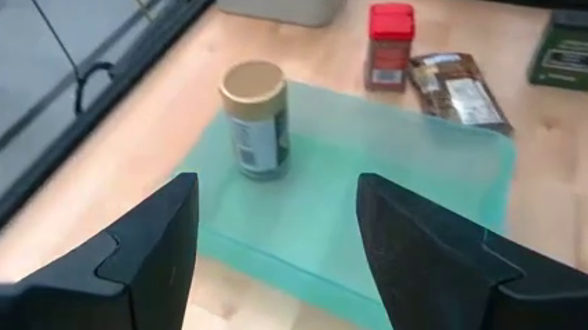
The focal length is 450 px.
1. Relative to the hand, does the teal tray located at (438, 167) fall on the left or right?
right
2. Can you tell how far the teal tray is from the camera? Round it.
42cm
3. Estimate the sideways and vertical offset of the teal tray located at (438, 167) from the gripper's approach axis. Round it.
18cm right, then 13cm down
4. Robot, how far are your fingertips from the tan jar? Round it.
28cm
